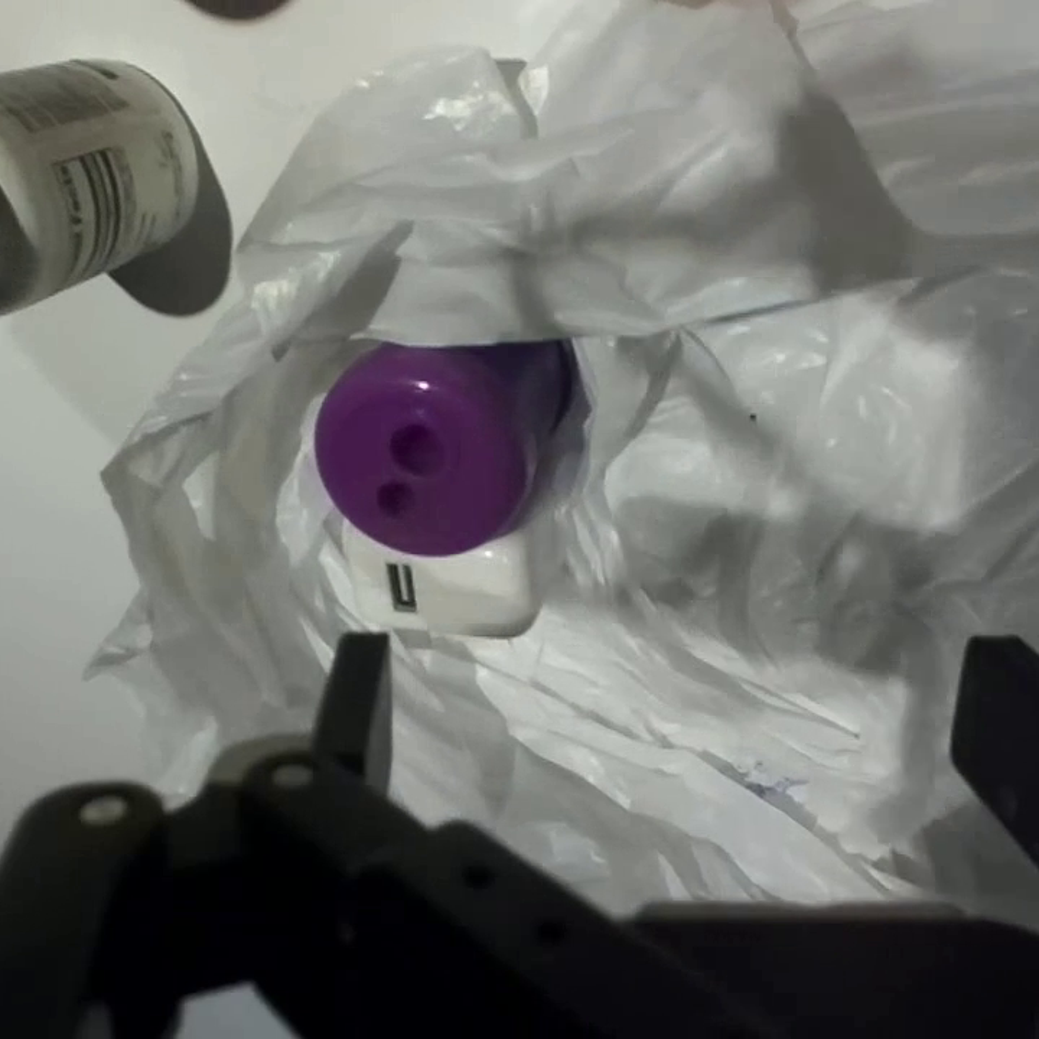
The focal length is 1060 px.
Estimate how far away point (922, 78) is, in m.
0.19
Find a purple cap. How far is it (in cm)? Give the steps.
Pixel: (437, 413)
Opposite edges: (315, 451), (543, 449)
Size in the image = √((543 - 315)² + (451 - 449)²) = 228 px
Actual size ≈ 4.7 cm
Distance from the camera = focal length · actual size / size in the image = 1060 · 4.7 / 228 = 21.9 cm
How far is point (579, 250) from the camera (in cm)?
18.3
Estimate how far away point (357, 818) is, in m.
0.11
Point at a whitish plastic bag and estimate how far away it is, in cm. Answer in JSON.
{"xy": [1022, 420], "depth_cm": 21.8}
